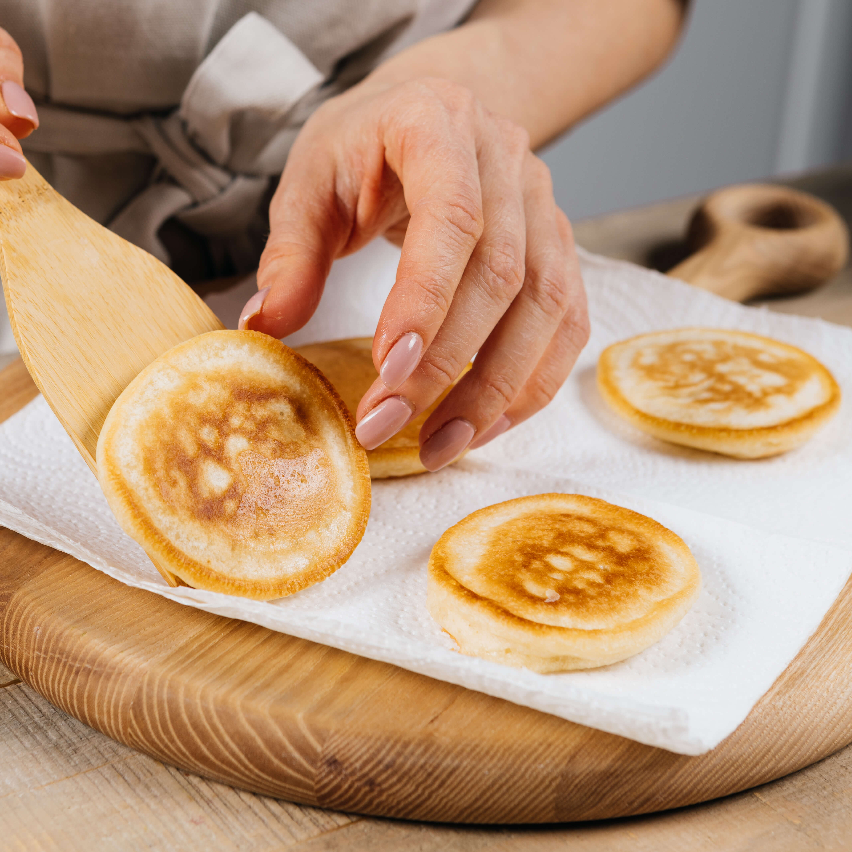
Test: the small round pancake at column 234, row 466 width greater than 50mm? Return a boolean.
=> true
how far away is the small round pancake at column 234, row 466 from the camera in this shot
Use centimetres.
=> 43.1cm
